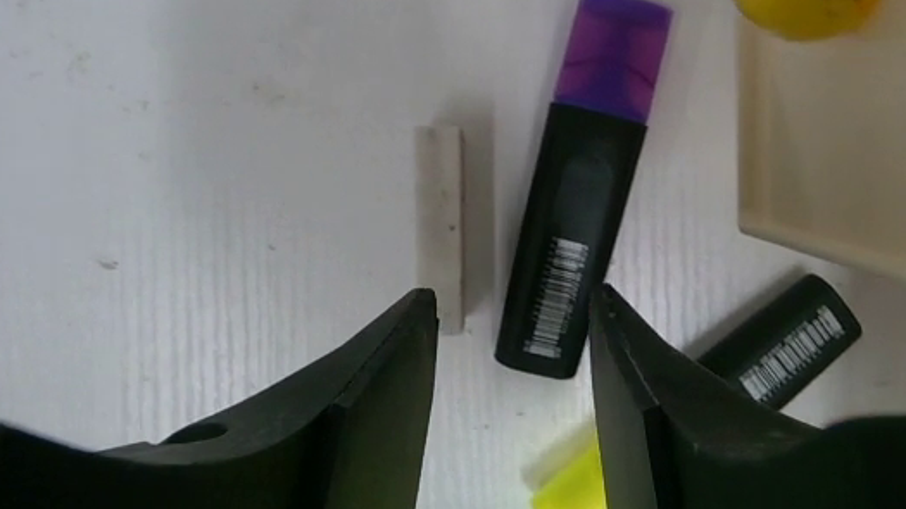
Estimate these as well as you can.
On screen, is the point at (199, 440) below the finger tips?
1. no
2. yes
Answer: 2
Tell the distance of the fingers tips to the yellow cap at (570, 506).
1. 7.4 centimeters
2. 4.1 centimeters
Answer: 1
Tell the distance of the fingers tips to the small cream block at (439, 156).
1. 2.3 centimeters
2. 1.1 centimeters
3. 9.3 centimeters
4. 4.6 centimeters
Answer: 4
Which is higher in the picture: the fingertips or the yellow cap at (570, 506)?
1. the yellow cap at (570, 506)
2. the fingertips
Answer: 2
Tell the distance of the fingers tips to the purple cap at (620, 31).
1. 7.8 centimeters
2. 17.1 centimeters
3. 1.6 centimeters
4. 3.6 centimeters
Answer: 1
